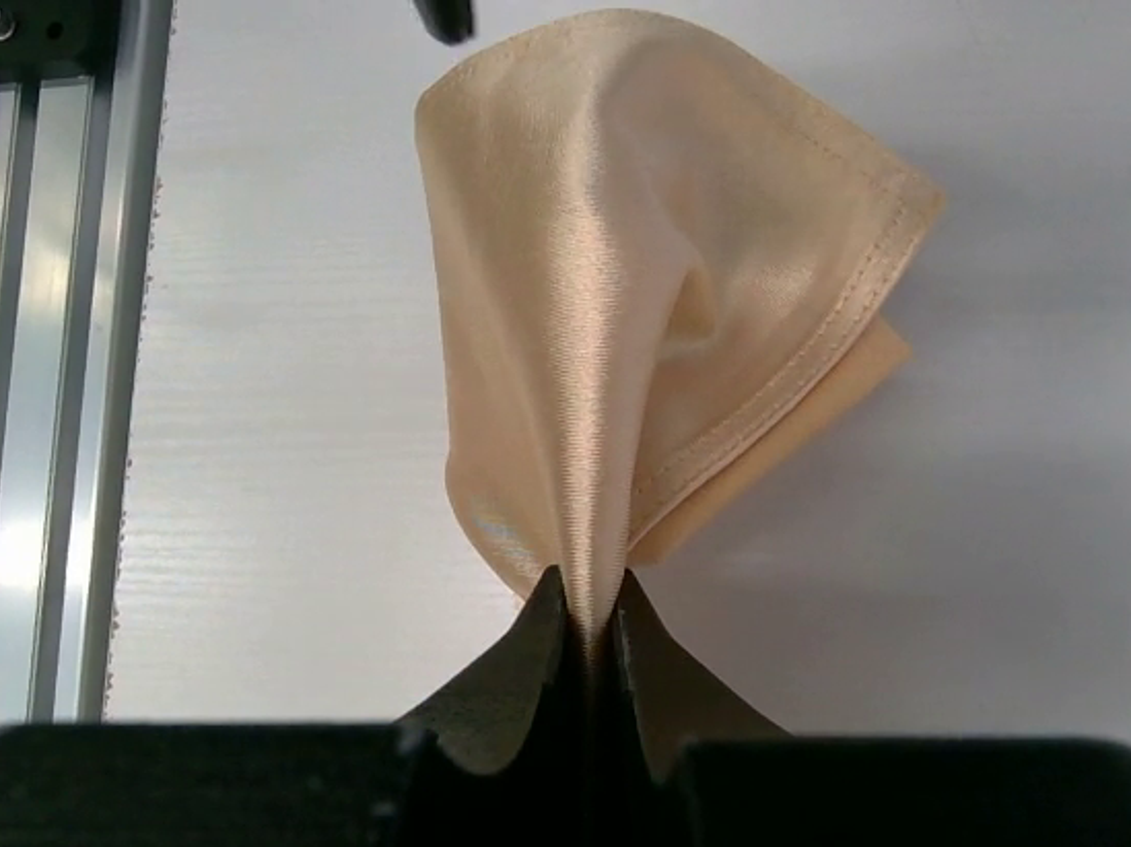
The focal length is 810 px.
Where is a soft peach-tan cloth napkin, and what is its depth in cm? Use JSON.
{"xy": [674, 246], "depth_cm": 13.9}
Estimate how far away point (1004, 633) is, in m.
0.199
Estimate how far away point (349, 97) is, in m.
0.252
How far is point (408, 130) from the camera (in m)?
0.247
